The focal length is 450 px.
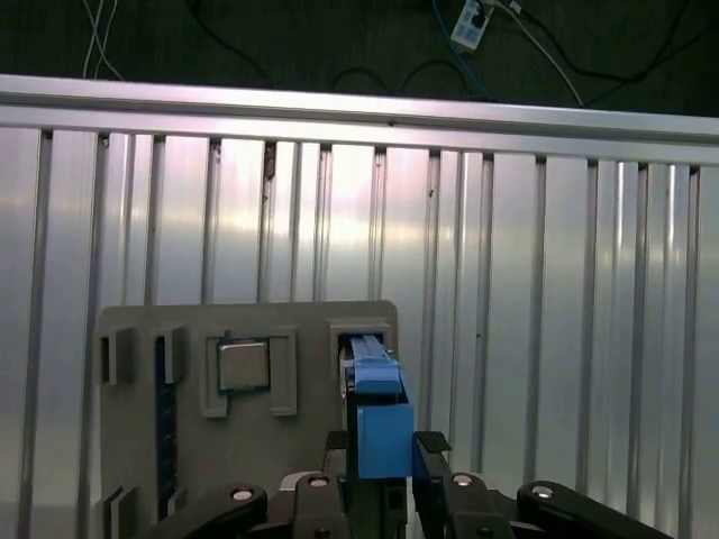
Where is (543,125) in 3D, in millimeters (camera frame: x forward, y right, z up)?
(327, 137, 110)

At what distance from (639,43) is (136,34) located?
1.35 meters

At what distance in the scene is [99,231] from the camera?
31.8cm

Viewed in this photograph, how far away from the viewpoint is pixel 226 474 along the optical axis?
307 mm

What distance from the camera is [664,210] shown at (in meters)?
0.33

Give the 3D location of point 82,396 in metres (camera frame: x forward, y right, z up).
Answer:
(0.312, -0.194, -0.086)

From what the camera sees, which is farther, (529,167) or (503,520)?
(529,167)

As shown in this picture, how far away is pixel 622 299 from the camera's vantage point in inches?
12.96

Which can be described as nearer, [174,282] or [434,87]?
[174,282]

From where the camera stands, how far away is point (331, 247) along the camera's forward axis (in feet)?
1.05

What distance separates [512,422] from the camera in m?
0.32

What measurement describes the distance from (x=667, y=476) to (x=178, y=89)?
1.502 ft

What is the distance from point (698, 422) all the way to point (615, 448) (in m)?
0.07

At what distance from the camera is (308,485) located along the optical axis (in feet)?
0.35

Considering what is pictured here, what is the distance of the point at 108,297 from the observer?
12.42 inches

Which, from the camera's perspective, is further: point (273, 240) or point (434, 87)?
point (434, 87)

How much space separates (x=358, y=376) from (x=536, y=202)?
0.23 metres

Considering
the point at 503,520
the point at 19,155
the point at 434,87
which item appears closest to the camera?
the point at 503,520

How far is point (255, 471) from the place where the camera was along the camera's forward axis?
0.31 m

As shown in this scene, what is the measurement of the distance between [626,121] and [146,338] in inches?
14.99

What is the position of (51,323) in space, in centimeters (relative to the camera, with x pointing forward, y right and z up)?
(31.3, -21.7, -3.5)

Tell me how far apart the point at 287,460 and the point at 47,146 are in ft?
0.94

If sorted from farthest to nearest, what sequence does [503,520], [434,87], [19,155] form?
1. [434,87]
2. [19,155]
3. [503,520]
